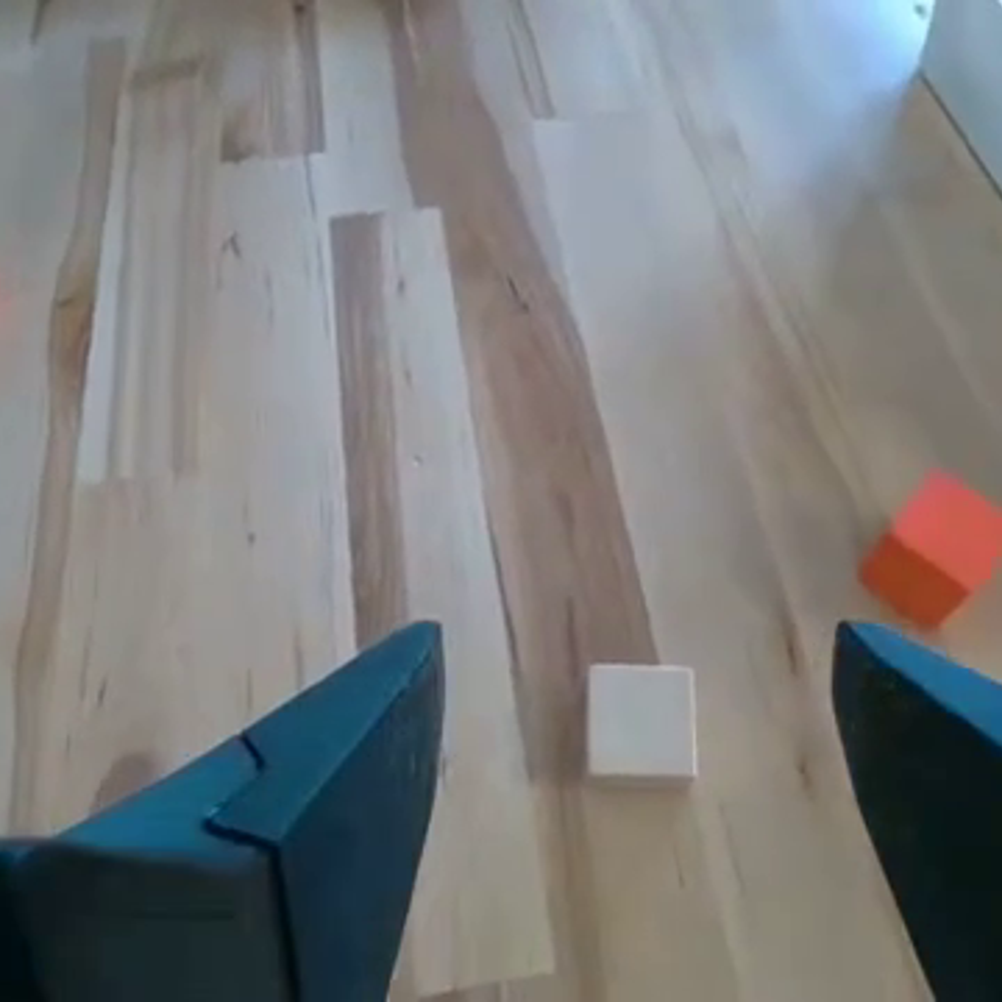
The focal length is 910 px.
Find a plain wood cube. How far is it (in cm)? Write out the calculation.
Position in the image: (641, 694)
Opposite edges: (642, 666), (642, 783)
Span in the image = 783 - 666 = 117 px
Real span ≈ 3.1 cm
Distance = focal length · real span / span in the image = 910 · 3.1 / 117 = 24.1 cm
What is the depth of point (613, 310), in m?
0.34
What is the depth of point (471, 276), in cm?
34.5
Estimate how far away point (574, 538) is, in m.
0.29
